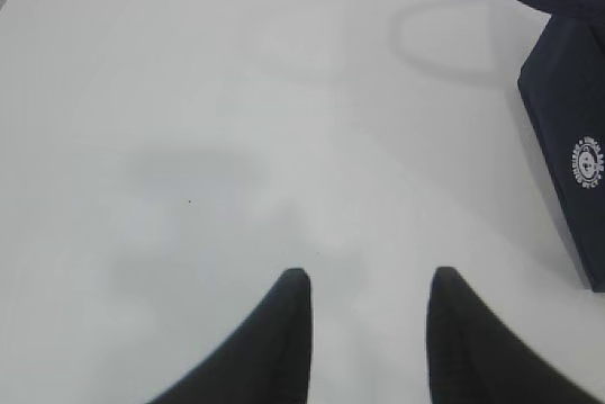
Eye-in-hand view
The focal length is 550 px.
Prompt: To center the gripper on the small round white logo at [590, 163], go left or right? Tell me briefly.
Response: My answer: right.

Prompt: What advance is still needed to bring the fingertips level with the small round white logo at [590, 163]? Tell me briefly.
Response: Something like 0.16 m.

